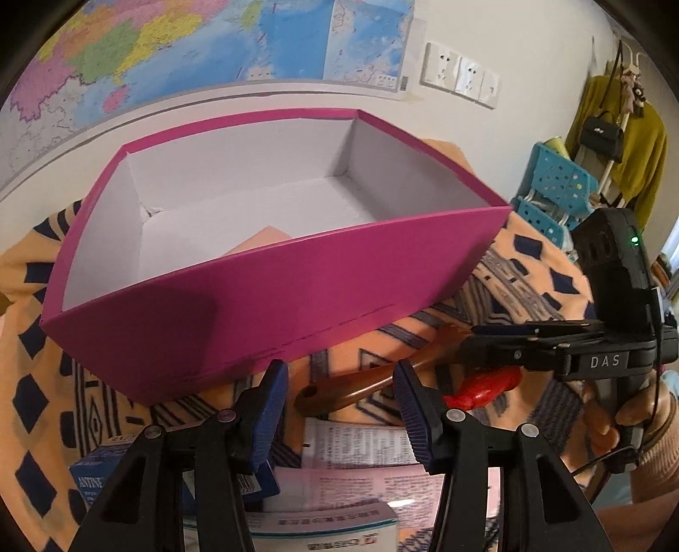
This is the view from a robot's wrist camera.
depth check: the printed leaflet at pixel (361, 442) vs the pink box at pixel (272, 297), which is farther Farther: the printed leaflet
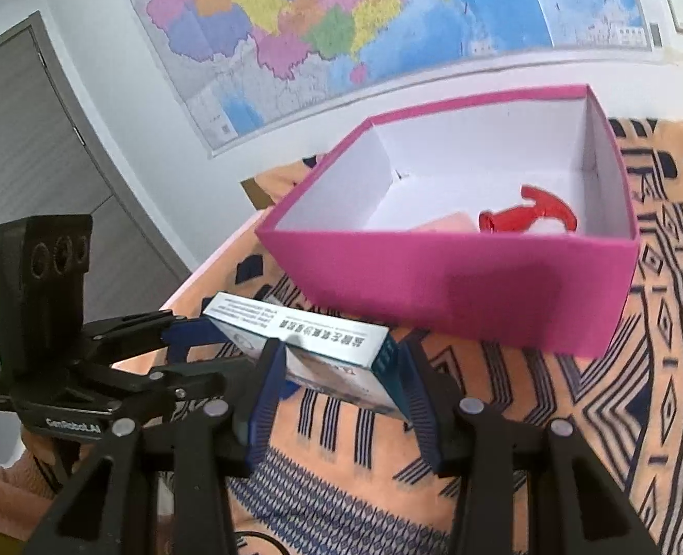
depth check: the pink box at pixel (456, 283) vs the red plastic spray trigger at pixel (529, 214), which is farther Farther: the red plastic spray trigger
